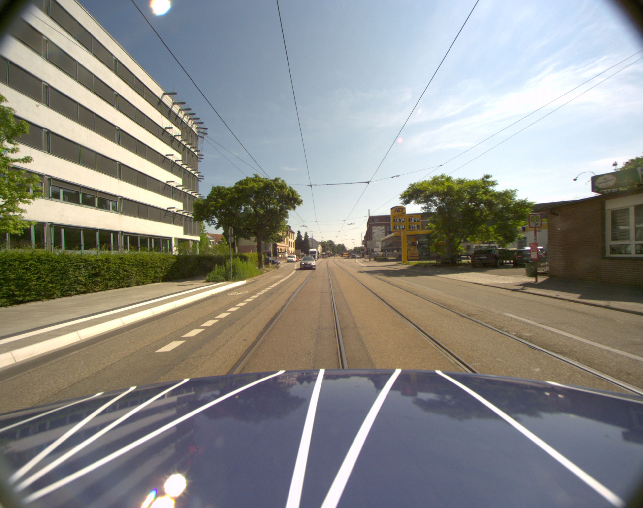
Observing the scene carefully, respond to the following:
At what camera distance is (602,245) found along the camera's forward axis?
8936 millimetres

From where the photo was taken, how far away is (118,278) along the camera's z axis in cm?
1108

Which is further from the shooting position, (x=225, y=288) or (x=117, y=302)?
(x=225, y=288)

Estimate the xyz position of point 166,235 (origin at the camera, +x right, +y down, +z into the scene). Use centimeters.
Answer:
(-1782, -236, 2573)

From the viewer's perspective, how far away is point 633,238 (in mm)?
8167

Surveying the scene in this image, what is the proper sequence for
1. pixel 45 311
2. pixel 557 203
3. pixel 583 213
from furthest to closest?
pixel 557 203 → pixel 583 213 → pixel 45 311

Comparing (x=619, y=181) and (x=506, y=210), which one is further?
(x=506, y=210)

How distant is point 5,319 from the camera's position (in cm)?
643

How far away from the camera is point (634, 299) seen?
689cm

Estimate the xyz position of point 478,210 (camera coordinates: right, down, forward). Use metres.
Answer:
(15.72, -4.64, 22.85)

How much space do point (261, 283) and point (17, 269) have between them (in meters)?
9.60

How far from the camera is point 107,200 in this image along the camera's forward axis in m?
18.9

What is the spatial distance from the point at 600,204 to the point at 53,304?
21314mm

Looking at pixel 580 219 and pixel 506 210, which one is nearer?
pixel 580 219

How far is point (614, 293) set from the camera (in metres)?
7.77

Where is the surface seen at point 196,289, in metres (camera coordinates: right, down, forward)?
(-6.50, 1.68, 11.59)

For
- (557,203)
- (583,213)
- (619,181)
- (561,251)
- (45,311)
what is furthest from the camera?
(557,203)

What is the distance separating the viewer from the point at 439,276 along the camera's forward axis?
1552 cm

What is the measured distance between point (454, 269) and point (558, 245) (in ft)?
30.8

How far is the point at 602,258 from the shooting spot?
8932mm

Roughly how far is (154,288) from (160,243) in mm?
16300

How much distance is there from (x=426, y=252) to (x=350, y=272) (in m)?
9.75

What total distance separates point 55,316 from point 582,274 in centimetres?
1930
